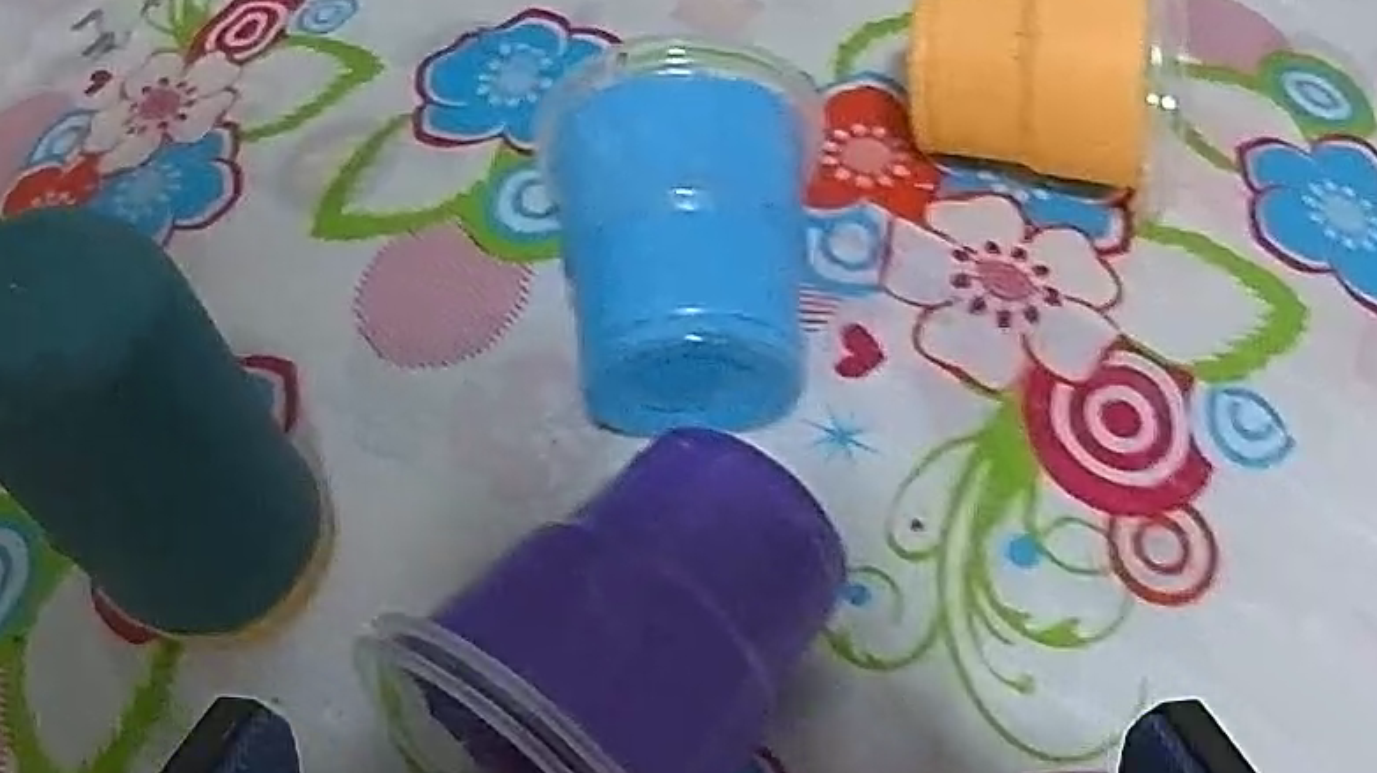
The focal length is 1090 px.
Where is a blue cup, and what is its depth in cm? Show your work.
Pixel: (671, 148)
Edge pixels: (562, 238), (803, 238)
Size in the image = 803 − 562 = 241 px
Real size ≈ 5.8 cm
Distance = focal length × real size / size in the image = 1090 × 5.8 / 241 = 26.2 cm
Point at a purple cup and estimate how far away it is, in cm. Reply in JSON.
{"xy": [611, 673], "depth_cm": 17.6}
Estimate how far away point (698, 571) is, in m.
0.196
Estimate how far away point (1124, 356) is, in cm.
28.4
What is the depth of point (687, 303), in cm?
23.9
